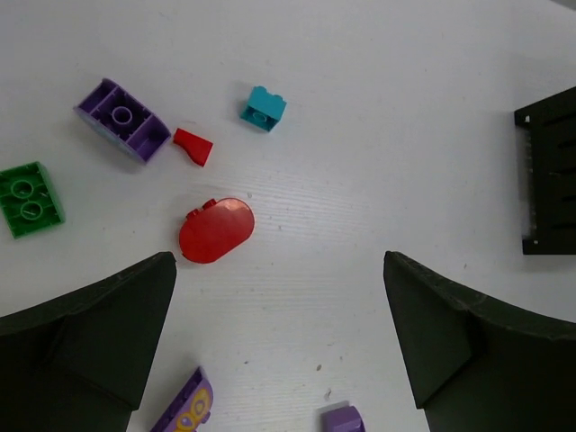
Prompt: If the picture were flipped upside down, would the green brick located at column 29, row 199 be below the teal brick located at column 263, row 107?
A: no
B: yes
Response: A

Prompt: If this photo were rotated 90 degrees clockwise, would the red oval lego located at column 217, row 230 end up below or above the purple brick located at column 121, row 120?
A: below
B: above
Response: A

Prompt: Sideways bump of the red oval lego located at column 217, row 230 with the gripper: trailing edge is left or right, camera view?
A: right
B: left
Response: A

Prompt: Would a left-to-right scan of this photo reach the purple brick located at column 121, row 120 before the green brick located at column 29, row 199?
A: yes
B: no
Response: B

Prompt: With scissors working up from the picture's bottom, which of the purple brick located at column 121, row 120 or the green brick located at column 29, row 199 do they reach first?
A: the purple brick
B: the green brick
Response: B

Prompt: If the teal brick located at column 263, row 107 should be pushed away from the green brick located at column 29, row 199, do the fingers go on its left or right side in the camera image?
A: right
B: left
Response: B

